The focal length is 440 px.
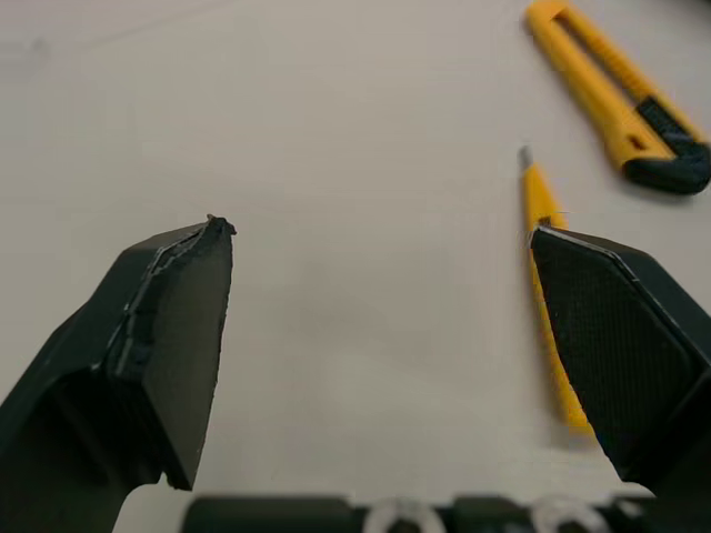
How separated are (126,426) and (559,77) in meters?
0.276

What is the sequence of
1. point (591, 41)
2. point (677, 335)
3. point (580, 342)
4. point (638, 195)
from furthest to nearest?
1. point (591, 41)
2. point (638, 195)
3. point (580, 342)
4. point (677, 335)

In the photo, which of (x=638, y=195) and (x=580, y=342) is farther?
(x=638, y=195)

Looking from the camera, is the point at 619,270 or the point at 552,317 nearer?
the point at 619,270

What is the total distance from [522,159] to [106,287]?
0.202m

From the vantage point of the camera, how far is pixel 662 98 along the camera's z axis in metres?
0.216

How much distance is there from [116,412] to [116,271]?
0.83 inches

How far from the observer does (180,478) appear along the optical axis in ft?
0.213

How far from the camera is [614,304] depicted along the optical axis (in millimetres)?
68

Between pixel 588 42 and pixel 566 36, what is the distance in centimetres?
1.4

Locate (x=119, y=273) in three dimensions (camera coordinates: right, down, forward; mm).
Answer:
(-35, 1, 65)

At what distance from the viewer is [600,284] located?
2.83 inches

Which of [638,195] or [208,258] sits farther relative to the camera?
[638,195]

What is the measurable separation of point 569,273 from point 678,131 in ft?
0.579

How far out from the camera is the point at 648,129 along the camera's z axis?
20.8 centimetres

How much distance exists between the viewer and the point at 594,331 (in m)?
0.073

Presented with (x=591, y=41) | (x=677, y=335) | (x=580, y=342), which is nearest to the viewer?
(x=677, y=335)

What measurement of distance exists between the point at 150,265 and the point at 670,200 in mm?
216

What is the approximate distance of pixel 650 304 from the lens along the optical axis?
0.203ft

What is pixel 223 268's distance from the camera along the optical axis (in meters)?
0.093

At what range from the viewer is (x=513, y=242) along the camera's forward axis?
18.6cm

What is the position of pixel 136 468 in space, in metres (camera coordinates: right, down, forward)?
(-0.031, 0.029, 0.062)

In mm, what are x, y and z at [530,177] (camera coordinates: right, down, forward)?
(82, -42, 205)
